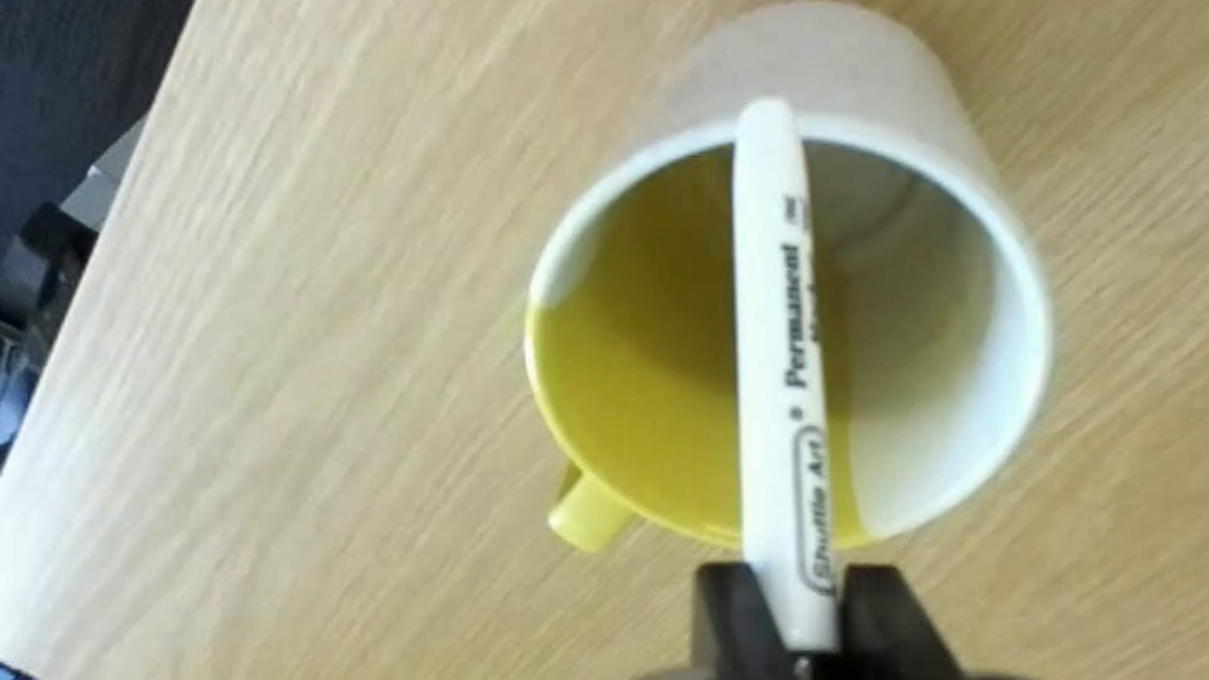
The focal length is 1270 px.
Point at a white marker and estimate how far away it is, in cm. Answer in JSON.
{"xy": [777, 295], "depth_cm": 17.7}
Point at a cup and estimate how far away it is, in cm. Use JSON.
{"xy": [922, 255], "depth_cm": 30.7}
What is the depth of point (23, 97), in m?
1.218
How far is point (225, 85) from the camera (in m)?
0.339
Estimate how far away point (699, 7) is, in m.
0.303
